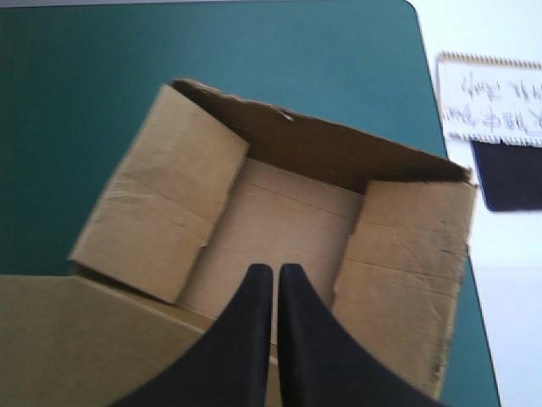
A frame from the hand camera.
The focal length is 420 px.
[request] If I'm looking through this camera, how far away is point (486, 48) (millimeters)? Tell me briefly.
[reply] In camera coordinates, point (486, 48) has a depth of 540 millimeters.
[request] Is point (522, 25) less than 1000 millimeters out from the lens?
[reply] Yes.
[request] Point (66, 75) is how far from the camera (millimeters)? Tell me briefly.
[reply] Looking through the camera, point (66, 75) is about 509 millimeters away.
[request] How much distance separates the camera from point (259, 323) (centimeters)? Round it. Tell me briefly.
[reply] From the viewpoint of this photo, point (259, 323) is 9 centimeters away.
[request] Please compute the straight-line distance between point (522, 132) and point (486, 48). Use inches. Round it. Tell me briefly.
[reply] The 3D distance between point (522, 132) and point (486, 48) comes to 5 inches.
